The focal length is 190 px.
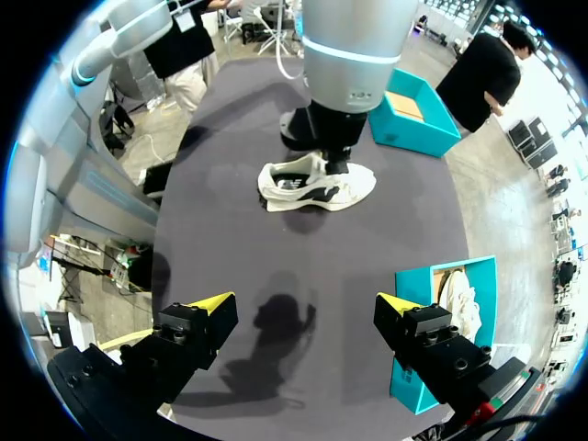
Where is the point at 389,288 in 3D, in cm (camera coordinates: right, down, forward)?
(20.9, 15.8, 44.2)

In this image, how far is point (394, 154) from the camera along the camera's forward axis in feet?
1.840

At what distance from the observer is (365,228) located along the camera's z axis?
18.84 inches

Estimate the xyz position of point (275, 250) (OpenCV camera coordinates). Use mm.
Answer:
(-73, 57, 441)

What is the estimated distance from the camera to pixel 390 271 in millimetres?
454

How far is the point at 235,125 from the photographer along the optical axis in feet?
1.750

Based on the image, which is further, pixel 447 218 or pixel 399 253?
pixel 447 218

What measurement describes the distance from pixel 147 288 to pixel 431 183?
1.411 metres

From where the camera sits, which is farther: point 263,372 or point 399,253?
point 399,253

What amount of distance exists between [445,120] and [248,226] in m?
0.784

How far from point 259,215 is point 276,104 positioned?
416mm

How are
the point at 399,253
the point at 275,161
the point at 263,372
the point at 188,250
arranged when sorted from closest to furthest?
the point at 263,372, the point at 188,250, the point at 399,253, the point at 275,161

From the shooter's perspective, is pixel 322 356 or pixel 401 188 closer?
pixel 322 356

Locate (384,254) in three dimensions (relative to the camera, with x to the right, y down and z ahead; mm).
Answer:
(199, 72, 465)

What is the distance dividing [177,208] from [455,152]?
2.694 meters

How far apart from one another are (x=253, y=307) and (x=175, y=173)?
444 millimetres

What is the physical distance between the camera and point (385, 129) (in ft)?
1.629

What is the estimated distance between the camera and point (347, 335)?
0.401 m

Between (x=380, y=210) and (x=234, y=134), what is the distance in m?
0.488

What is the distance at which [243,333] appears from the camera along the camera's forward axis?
0.379m

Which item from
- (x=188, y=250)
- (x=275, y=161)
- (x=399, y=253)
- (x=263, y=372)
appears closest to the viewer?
(x=263, y=372)

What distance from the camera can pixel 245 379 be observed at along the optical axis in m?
0.342

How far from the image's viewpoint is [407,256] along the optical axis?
1.541 feet
